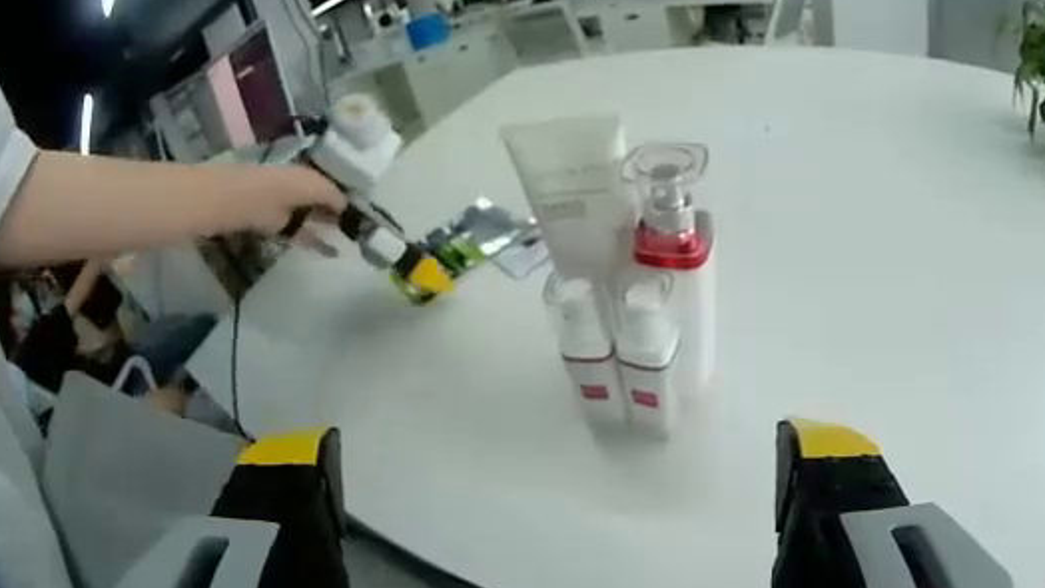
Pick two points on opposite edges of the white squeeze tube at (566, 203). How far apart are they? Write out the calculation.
Actual size ~ 5.1 cm
Endpoints: (531, 208), (628, 195)
Size in pixels = sqrt((628 - 531)**2 + (208 - 195)**2) = 98 px
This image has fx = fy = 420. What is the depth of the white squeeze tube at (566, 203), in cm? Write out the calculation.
Depth = focal length * actual size / size in pixels = 420 * 5.1 / 98 = 21.9 cm
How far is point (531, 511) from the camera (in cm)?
22.4
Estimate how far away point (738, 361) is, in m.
0.274
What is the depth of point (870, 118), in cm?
51.0
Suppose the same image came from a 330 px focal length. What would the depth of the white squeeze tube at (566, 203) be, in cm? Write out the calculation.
Depth = focal length * actual size / size in pixels = 330 * 5.1 / 98 = 17.2 cm
